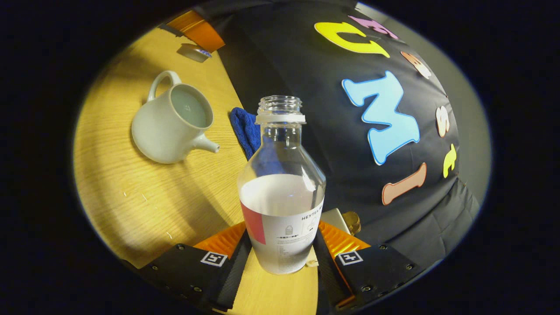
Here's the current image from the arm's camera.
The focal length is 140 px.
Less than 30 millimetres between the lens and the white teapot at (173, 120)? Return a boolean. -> False
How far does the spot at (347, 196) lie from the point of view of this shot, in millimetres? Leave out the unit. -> 452
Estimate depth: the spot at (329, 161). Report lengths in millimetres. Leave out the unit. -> 433
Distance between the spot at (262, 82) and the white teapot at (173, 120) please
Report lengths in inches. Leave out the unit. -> 17.0
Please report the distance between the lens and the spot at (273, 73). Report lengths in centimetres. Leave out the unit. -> 39.3
